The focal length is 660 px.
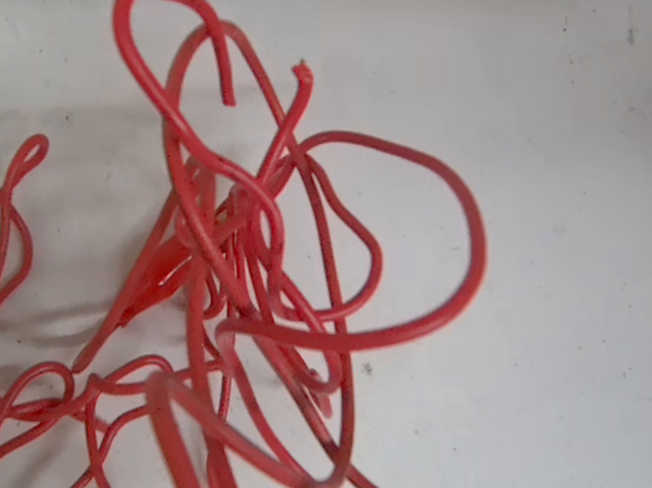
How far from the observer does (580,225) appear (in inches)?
12.27

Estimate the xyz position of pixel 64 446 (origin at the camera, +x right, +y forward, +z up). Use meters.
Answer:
(-0.076, 0.183, -0.055)

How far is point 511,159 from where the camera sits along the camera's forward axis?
30.0 centimetres

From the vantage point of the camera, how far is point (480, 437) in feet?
0.84

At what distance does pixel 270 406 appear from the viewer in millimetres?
218

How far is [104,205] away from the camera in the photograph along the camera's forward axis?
20.5 centimetres

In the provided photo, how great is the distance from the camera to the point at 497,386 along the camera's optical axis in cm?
26.7

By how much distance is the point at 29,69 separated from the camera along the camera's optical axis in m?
0.20

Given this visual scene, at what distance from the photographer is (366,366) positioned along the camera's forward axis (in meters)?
0.24

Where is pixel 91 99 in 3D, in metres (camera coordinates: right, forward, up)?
(-0.079, 0.211, 0.045)

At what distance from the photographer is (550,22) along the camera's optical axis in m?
0.34

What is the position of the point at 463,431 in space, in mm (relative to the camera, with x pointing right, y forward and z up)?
(48, 254, -64)
